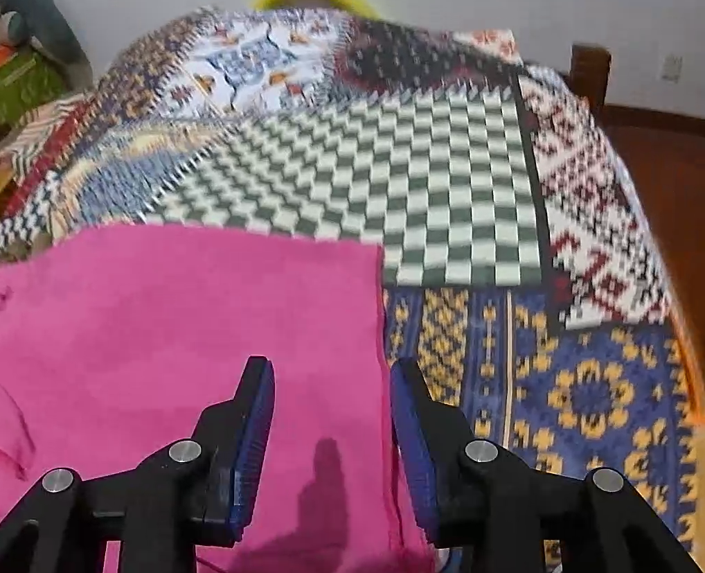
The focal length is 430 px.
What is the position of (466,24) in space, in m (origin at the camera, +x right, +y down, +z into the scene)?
(0.361, -0.794, 1.102)

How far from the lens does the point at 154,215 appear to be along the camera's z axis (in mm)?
275

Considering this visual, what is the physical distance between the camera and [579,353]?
19.2cm

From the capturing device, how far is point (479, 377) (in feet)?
0.66

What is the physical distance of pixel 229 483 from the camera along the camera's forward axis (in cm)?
7.0

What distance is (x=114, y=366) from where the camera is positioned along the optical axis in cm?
19.7

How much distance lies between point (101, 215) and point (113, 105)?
248mm

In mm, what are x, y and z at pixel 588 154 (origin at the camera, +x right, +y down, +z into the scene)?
(185, -100, 286)

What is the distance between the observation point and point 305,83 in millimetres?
409

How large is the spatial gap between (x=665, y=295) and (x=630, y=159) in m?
1.30

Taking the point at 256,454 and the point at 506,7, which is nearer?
the point at 256,454

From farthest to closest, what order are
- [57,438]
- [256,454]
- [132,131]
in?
[132,131] > [57,438] > [256,454]

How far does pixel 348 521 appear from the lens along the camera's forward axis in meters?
0.14

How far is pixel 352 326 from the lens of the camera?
0.764ft

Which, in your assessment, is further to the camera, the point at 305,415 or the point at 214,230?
the point at 214,230

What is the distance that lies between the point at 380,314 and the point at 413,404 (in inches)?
5.67

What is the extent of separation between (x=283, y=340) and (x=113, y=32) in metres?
1.55

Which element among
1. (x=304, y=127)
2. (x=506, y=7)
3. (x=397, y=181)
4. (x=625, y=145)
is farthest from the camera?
(x=625, y=145)

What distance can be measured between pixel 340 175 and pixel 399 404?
24.4cm

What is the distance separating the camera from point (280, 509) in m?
0.14

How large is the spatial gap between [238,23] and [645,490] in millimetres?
638

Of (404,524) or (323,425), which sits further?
(323,425)

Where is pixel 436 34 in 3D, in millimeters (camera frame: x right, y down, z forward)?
(102, -290, 428)
